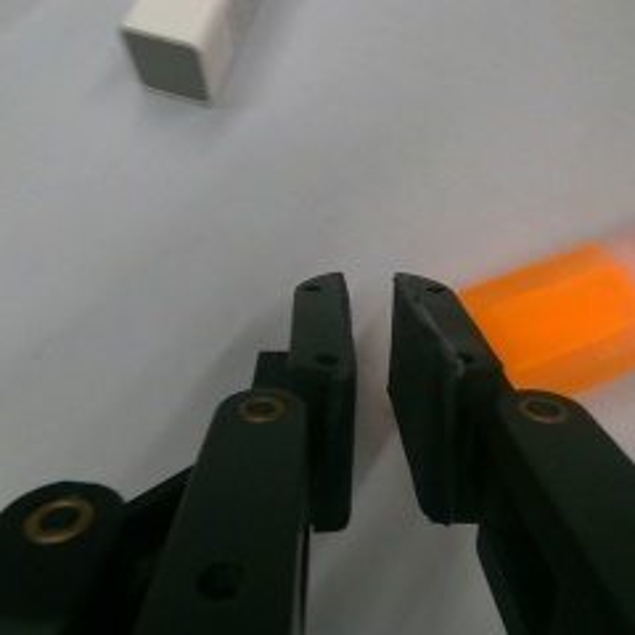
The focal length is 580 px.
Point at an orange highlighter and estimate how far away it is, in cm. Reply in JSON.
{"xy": [631, 297], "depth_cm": 11.0}
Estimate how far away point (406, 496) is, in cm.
11.0
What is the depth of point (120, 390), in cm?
11.5
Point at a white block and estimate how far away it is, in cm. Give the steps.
Location: (181, 33)
Opposite edges: (130, 51), (236, 51)
Span in the image = 236 - 130 = 106 px
Real span ≈ 2.4 cm
Distance = focal length * real span / span in the image = 580 * 2.4 / 106 = 13.1 cm
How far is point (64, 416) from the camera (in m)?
0.11
